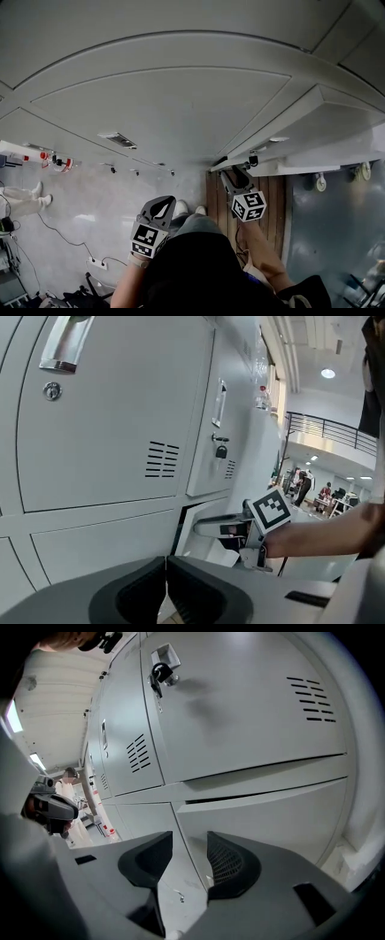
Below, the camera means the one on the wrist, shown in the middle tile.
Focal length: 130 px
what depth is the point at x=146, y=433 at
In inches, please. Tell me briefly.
The range from the camera to the point at x=146, y=433 is 7.6 inches.
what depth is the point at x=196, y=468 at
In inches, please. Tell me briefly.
The range from the camera to the point at x=196, y=468 is 11.7 inches.
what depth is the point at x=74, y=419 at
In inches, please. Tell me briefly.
The range from the camera to the point at x=74, y=419 is 4.4 inches.
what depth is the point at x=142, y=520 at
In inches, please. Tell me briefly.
The range from the camera to the point at x=142, y=520 is 8.6 inches.
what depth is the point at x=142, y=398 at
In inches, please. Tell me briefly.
The range from the camera to the point at x=142, y=398 is 6.9 inches.
